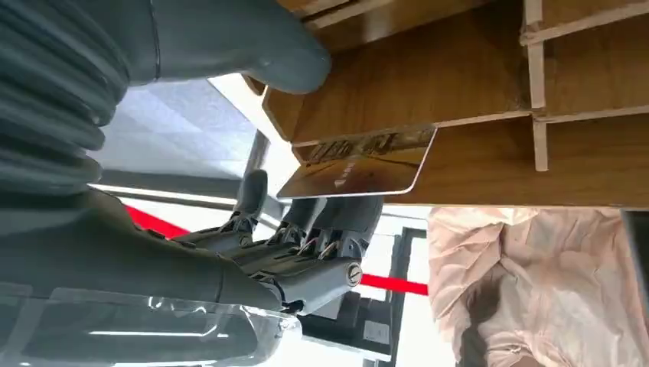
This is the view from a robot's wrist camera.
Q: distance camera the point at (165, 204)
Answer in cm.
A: 305.0 cm
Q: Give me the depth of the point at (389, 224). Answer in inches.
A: 123.4 in
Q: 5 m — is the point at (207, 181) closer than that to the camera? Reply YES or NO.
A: YES
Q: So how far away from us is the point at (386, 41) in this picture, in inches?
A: 6.2 in
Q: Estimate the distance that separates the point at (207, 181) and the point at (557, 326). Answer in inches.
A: 113.9 in
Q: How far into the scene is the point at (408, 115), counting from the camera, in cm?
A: 12.8 cm
